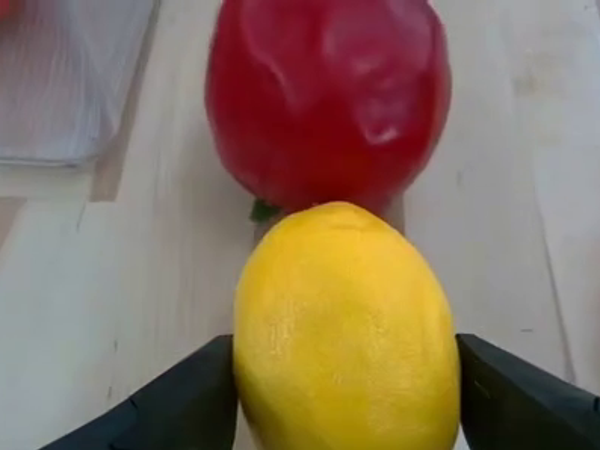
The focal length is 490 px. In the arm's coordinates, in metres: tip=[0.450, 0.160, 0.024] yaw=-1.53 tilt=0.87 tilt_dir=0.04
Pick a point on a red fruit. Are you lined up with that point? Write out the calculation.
Red fruit: pixel (328, 76)
Spot straight below the gripper: (349, 362)
Offset right in the image ≈ -0.005 m
Offset up in the image ≈ 0.059 m
Image right, in the arm's axes = (cos(yaw), sin(yaw)) = (cos(-1.53), sin(-1.53)) = (0.041, -0.999)
Image up, in the arm's axes = (-sin(yaw), cos(yaw)) = (0.999, 0.041)
Move = offset right × image right + offset up × image up = -0.005 × (0.041, -0.999) + 0.059 × (0.999, 0.041) = (0.059, 0.007) m
Goal = tip + move = (0.450, 0.160) + (0.059, 0.007) = (0.509, 0.167) m
Distance to move = √(0.059² + 0.007²) = 0.059 m
Lined up (within 0.02 m)? 0.059 ≥ 0.02, so no
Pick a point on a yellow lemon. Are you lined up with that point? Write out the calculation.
Yellow lemon: pixel (345, 352)
Spot straight below the gripper: (349, 362)
Offset right in the image ≈ -0.003 m
Offset up in the image ≈ -0.007 m (measured parallel to the ground, though from here the point appears above the landing spot)
Image right, in the arm's axes = (cos(yaw), sin(yaw)) = (cos(-1.53), sin(-1.53)) = (0.041, -0.999)
Image up, in the arm's axes = (-sin(yaw), cos(yaw)) = (0.999, 0.041)
Move = offset right × image right + offset up × image up = -0.003 × (0.041, -0.999) + (-0.007) × (0.999, 0.041) = (-0.007, 0.003) m
Goal = tip + move = (0.450, 0.160) + (-0.007, 0.003) = (0.443, 0.163) m
Distance to move = √((-0.007)² + 0.003²) = 0.008 m
Lined up (within 0.02 m)? 0.008 < 0.02, so yes
